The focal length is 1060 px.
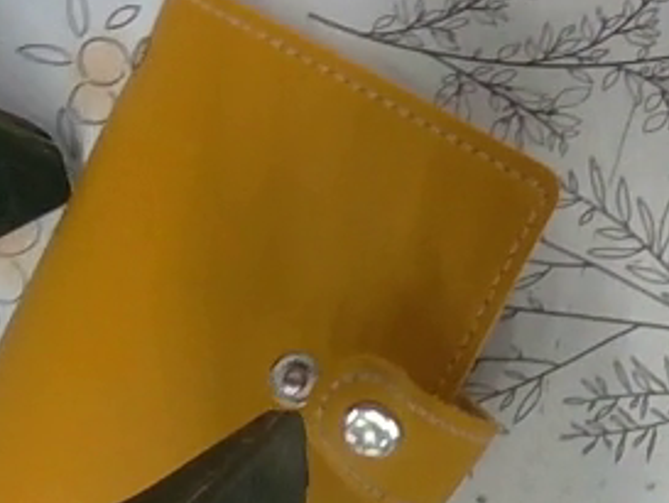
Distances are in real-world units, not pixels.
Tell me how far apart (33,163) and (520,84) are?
87 mm

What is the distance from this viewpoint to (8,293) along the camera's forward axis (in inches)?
8.48

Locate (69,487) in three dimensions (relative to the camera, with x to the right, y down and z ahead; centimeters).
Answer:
(-4.5, 4.1, 19.4)

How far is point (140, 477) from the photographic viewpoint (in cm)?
19.3

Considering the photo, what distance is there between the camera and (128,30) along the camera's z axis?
209mm

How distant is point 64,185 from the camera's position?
0.668 feet

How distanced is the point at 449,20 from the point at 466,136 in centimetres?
3.0

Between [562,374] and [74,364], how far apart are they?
87mm

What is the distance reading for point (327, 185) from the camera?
18.3 centimetres

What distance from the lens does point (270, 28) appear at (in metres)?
0.18

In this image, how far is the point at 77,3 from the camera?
211mm

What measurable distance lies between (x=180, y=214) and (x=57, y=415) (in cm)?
4.1

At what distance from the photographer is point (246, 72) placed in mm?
186

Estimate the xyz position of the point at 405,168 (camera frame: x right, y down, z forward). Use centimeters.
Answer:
(1.2, -1.4, 17.7)

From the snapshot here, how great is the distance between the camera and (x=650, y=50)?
0.606 feet

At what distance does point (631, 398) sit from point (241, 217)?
76 mm

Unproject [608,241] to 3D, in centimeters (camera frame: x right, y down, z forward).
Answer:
(5.0, -0.2, 18.7)
